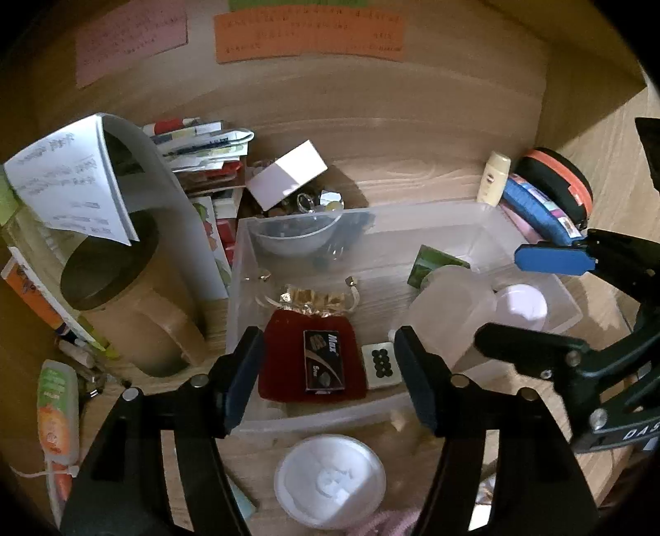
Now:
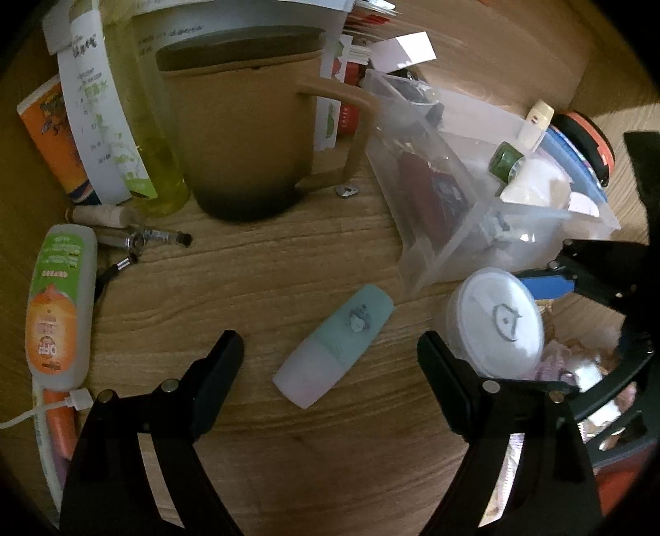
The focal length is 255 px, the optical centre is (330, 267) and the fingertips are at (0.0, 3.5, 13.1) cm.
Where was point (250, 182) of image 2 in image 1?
[145, 362]
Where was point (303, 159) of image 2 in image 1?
[173, 342]
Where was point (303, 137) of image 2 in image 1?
[160, 333]
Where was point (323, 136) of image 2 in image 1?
[220, 284]
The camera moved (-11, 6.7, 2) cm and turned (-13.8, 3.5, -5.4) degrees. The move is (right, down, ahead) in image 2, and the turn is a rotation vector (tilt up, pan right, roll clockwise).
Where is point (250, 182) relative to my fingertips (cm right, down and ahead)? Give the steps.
Same point in image 1: (145, 362)
Lens distortion: too large to triangulate
Depth by eye: about 12.7 cm
Right of the camera: about -4.3 cm
Down from the camera: about -4.6 cm
From the fingertips = (right, down, depth) - fingertips = (-4.3, -4.6, 12.7) - (0.0, 3.5, 13.1) = (-4.3, -8.1, -0.4) cm
Would closing now pinch that exact spot? no
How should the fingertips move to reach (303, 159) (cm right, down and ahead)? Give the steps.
Same point in image 1: (173, 342)
Lens distortion: too large to triangulate
Depth by eye: about 13.8 cm
Right of the camera: about -1.5 cm
Down from the camera: about -6.3 cm
From the fingertips = (right, down, depth) - fingertips = (-1.5, -6.3, 13.8) - (0.0, 3.5, 13.1) = (-1.5, -9.8, 0.7) cm
Would closing now pinch that exact spot? no
